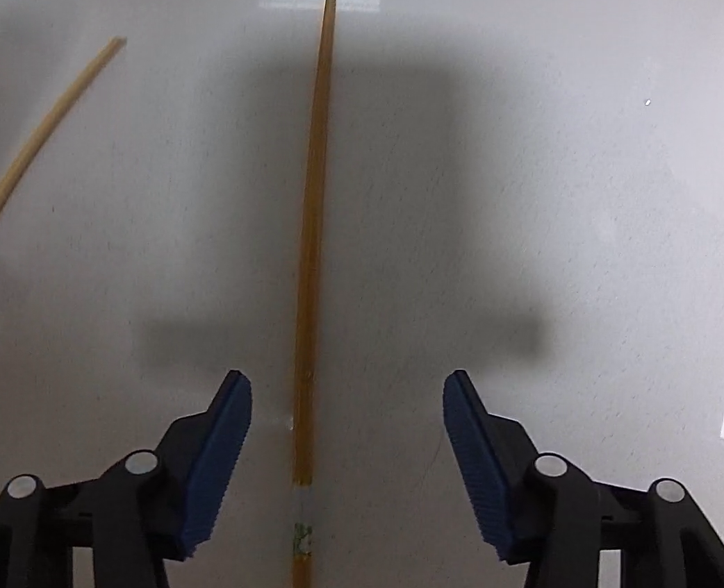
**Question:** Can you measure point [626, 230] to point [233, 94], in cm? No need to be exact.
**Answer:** 15 cm.

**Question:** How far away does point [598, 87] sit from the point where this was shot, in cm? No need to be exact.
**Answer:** 14 cm.

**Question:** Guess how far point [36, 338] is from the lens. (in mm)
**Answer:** 120 mm.

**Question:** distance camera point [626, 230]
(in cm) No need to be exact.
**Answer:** 14 cm.

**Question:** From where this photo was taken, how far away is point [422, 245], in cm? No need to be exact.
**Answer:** 13 cm.

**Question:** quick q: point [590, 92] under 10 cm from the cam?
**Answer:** No.

